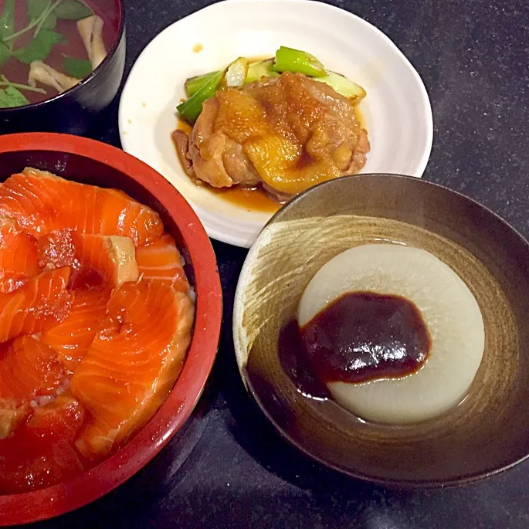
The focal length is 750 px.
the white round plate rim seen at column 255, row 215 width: 6in.
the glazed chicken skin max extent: 4in.
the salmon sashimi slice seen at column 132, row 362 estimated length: 3in.
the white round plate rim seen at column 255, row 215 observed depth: 16in.
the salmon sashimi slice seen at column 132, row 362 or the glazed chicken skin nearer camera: The salmon sashimi slice.
